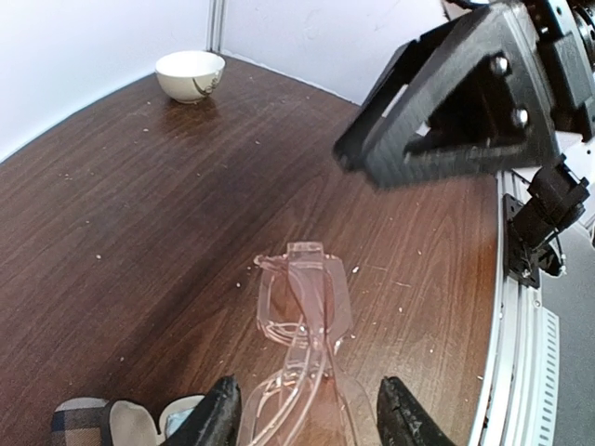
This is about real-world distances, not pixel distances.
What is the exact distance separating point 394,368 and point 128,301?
0.257 metres

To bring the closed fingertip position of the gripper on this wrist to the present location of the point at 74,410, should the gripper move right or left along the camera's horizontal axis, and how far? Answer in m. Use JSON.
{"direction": "left", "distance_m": 0.168}

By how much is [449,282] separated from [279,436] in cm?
25.6

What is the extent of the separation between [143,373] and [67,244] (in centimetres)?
16.9

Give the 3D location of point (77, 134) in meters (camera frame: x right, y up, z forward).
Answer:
(-0.352, 0.152, 0.380)

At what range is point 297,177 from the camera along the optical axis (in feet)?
1.335

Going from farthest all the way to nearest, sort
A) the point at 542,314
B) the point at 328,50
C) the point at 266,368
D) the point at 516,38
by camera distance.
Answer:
1. the point at 328,50
2. the point at 542,314
3. the point at 266,368
4. the point at 516,38

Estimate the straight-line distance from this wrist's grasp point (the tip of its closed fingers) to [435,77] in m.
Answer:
0.112

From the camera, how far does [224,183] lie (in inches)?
14.65

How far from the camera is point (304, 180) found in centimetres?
40.5

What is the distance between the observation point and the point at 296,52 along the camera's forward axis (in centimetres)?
62.4

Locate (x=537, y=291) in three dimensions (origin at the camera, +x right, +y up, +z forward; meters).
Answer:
(0.338, -0.085, 0.365)

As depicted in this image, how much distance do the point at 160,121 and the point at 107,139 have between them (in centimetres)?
8.8

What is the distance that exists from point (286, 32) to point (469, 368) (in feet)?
2.309

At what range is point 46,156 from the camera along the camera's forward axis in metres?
0.340

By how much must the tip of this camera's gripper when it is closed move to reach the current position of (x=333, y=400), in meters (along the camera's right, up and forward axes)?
(0.023, -0.094, 0.152)

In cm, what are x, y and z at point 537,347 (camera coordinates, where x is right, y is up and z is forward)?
(29.6, -14.6, 30.6)

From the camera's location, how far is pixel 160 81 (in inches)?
16.77

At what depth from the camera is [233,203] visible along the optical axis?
355mm

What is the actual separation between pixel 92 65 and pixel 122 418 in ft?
1.829

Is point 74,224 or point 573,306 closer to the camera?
point 74,224

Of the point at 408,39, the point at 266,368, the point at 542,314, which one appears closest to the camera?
the point at 266,368

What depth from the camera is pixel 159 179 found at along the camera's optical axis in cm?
35.6

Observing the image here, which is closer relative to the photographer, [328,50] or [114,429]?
[114,429]

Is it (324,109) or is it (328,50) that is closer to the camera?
(324,109)

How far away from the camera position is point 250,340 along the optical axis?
0.857ft

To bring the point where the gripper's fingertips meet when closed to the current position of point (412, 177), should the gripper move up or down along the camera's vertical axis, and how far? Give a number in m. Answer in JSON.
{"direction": "up", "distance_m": 0.073}
